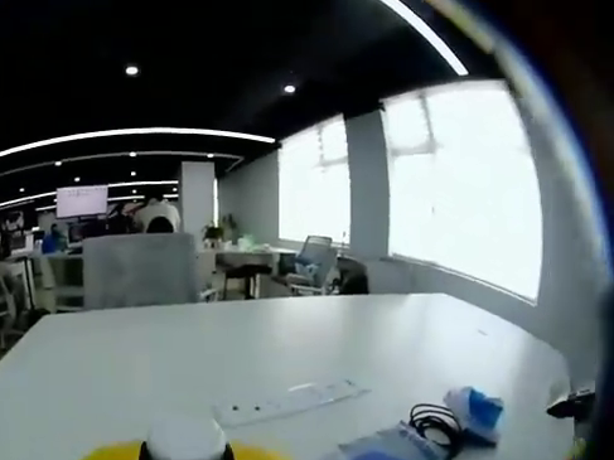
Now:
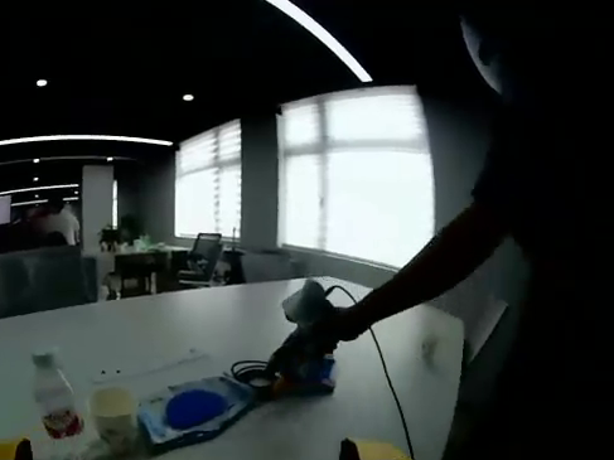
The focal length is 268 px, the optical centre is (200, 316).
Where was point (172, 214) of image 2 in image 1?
[276, 215]
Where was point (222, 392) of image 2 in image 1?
[405, 455]
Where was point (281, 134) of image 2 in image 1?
[388, 132]
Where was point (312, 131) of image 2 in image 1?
[420, 129]
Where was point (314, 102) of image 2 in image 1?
[418, 97]
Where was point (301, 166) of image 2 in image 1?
[411, 168]
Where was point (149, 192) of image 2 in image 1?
[251, 191]
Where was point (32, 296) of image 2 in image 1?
[128, 288]
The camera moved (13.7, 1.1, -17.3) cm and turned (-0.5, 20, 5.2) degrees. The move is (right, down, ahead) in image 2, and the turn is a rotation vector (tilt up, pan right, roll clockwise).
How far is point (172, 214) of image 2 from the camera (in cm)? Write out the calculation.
In image 1: (276, 215)
Lens distortion: too large to triangulate
Depth ≈ 486.1 cm
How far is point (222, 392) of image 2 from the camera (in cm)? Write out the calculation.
In image 1: (405, 455)
Lens distortion: too large to triangulate
Depth ≈ 47.8 cm
